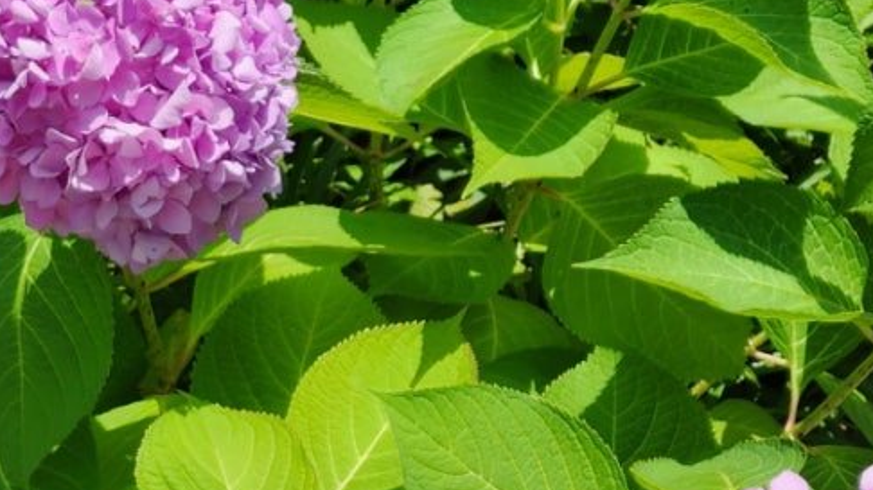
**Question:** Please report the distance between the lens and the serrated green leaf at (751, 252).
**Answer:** 1.007 metres

